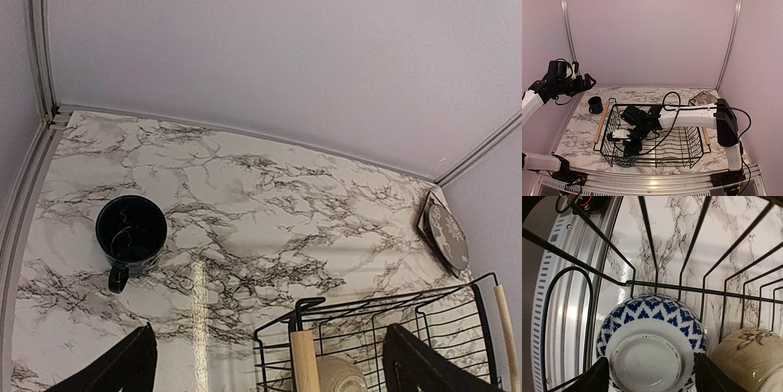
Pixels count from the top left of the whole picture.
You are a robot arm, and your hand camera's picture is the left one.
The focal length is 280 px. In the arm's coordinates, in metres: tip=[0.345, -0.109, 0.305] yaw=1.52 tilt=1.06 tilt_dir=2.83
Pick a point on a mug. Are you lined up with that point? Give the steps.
Mug: pixel (130, 231)
Where the gripper would land, going straight down: (179, 351)
Offset right in the picture ≈ -0.090 m
Offset up in the picture ≈ 0.152 m
Picture right, in the arm's axes = (cos(yaw), sin(yaw)) = (cos(1.52), sin(1.52)) = (0.051, 0.999)
Picture up, in the arm's axes = (-sin(yaw), cos(yaw)) = (-0.999, 0.051)
Move = offset right × picture right + offset up × picture up = -0.090 × (0.051, 0.999) + 0.152 × (-0.999, 0.051) = (-0.156, -0.082) m
Goal = tip + move = (0.345, -0.109) + (-0.156, -0.082) = (0.189, -0.191) m
Distance to move = √((-0.156)² + (-0.082)²) = 0.176 m
Lined up (within 0.02 m)? 0.176 ≥ 0.02, so no
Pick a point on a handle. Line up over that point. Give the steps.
Handle: pixel (303, 359)
Where the gripper would land, going straight down: (179, 351)
Offset right in the picture ≈ 0.077 m
Offset up in the picture ≈ -0.008 m
Picture right, in the arm's axes = (cos(yaw), sin(yaw)) = (cos(1.52), sin(1.52)) = (0.051, 0.999)
Picture up, in the arm's axes = (-sin(yaw), cos(yaw)) = (-0.999, 0.051)
Move = offset right × picture right + offset up × picture up = 0.077 × (0.051, 0.999) + (-0.008) × (-0.999, 0.051) = (0.012, 0.077) m
Goal = tip + move = (0.345, -0.109) + (0.012, 0.077) = (0.357, -0.032) m
Distance to move = √(0.012² + 0.077²) = 0.078 m
Already lined up (within 0.02 m)? 0.078 ≥ 0.02, so no
